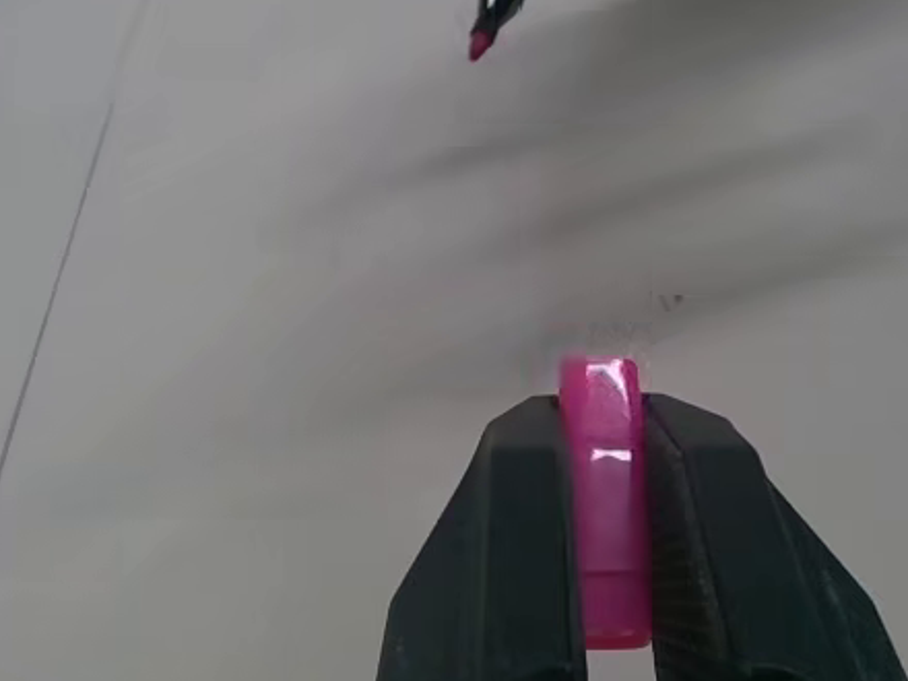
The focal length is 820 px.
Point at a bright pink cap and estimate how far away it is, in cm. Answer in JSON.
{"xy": [603, 481], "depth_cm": 8.7}
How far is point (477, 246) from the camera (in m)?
0.245
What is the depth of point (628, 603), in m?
0.083
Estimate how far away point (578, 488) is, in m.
0.087
